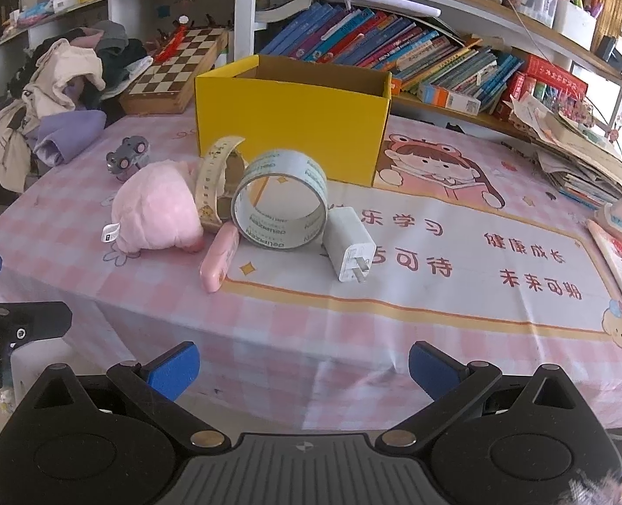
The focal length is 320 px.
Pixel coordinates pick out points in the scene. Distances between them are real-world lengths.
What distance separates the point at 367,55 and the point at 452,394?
77.2cm

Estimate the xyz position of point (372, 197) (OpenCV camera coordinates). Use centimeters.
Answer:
(7.4, -6.7, 38.8)

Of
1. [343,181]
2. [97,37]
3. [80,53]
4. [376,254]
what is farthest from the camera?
[97,37]

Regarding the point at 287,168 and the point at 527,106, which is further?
the point at 527,106

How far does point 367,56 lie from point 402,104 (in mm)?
141

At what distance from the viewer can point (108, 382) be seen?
7.3 cm

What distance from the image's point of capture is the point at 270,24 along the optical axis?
0.665 meters

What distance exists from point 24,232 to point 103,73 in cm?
40.8

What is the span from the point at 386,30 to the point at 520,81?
355 mm

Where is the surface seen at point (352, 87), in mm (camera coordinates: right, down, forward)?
(73, -284, 507)

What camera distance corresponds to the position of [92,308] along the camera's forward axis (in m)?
0.245

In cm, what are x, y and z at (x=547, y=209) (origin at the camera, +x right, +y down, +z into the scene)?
(40.6, -7.9, 44.9)

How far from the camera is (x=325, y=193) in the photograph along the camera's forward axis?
0.889 feet

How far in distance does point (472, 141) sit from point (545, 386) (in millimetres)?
673

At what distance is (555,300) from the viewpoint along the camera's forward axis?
11.44 inches

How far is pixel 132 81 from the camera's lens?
549mm

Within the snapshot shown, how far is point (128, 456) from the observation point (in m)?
0.044

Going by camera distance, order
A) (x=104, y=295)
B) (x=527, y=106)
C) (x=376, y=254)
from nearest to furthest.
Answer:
(x=104, y=295) → (x=376, y=254) → (x=527, y=106)

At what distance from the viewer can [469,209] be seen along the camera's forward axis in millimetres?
400

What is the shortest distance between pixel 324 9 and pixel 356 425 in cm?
79.2

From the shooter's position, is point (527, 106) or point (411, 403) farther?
point (527, 106)

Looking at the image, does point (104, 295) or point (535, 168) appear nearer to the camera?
point (104, 295)

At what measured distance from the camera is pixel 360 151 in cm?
37.2
